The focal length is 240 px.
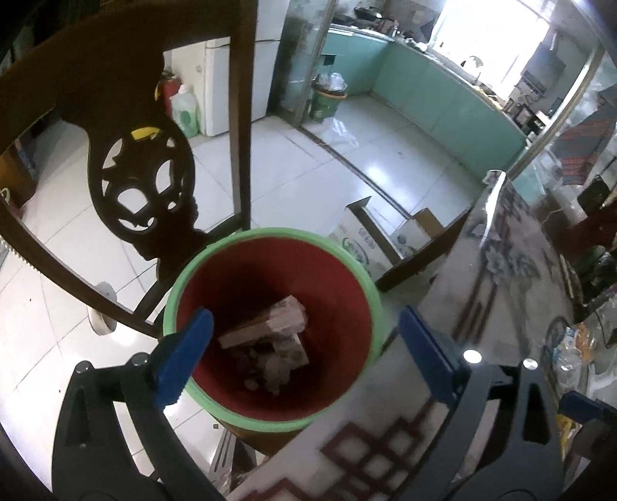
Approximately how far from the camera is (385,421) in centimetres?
14.5

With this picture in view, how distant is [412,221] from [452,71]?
75.55 inches

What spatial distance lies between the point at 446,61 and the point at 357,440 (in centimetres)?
299.0

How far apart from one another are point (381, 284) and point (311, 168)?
0.774 metres

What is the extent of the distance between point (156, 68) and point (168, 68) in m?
1.586

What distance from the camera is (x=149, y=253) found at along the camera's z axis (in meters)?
0.323

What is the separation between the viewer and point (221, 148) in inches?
51.27

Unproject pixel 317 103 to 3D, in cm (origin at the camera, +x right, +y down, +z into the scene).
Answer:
(7.3, -102.5, 153.9)

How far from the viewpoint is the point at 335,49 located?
4.476ft

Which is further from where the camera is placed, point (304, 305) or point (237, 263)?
point (304, 305)

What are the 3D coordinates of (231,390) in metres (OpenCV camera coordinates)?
(-0.107, 0.210, 0.275)

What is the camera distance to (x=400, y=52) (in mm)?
1728

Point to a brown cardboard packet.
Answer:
(270, 325)

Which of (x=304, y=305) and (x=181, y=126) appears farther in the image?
(x=181, y=126)

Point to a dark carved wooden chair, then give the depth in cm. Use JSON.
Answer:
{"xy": [142, 185], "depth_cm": 25.5}

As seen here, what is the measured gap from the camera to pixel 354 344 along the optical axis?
0.957ft

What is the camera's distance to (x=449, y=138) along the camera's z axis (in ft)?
6.535

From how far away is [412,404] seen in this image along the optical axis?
0.153m

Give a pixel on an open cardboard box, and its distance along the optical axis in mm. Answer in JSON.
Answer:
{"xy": [370, 239], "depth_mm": 961}
